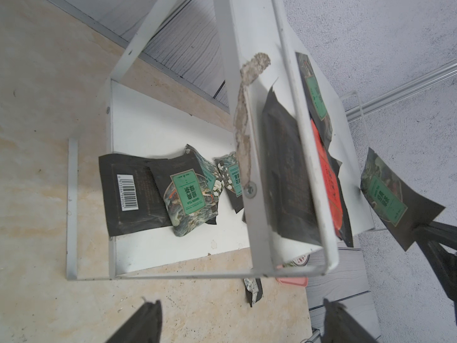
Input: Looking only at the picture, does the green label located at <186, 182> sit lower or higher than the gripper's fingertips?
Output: higher
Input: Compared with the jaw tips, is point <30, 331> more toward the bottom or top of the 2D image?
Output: bottom
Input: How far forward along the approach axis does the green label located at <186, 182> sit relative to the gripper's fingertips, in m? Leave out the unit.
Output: 0.178
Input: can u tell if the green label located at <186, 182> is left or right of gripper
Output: left
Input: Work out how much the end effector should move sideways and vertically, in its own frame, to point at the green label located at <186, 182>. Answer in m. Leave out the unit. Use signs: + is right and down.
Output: (-0.061, 0.027)
